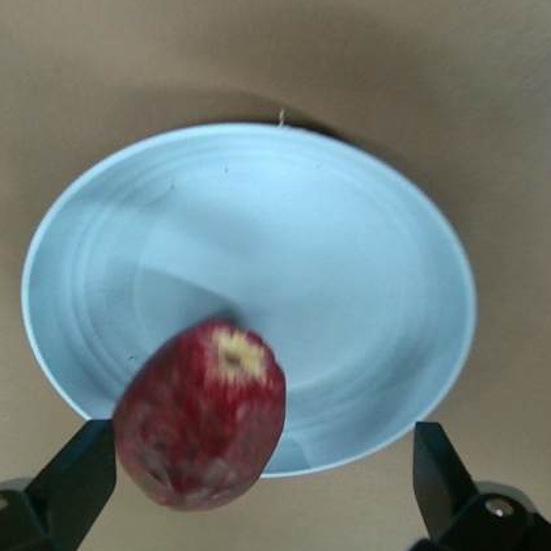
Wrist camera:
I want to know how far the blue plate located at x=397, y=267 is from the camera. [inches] 9.4 inches
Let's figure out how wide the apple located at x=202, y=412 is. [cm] 7.4 centimetres
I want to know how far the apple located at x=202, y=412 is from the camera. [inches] 7.6 inches
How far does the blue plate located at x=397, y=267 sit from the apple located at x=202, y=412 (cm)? 10.9 centimetres
